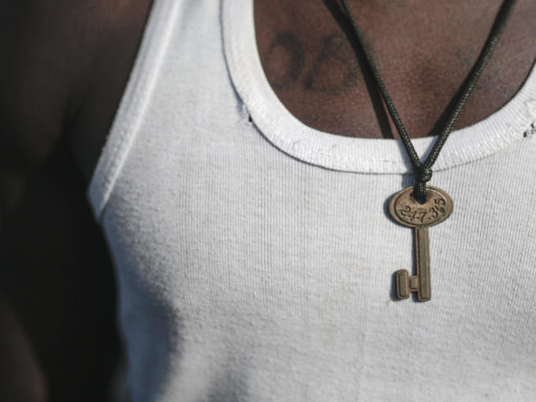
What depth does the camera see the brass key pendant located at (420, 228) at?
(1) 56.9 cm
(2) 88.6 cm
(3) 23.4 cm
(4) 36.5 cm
(1)
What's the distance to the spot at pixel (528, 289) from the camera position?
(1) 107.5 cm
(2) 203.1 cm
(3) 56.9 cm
(3)
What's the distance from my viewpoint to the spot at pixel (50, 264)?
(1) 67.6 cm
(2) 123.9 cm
(1)
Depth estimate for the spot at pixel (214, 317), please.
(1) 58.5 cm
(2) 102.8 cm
(1)
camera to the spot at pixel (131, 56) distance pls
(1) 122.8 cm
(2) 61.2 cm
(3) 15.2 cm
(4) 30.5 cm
(2)
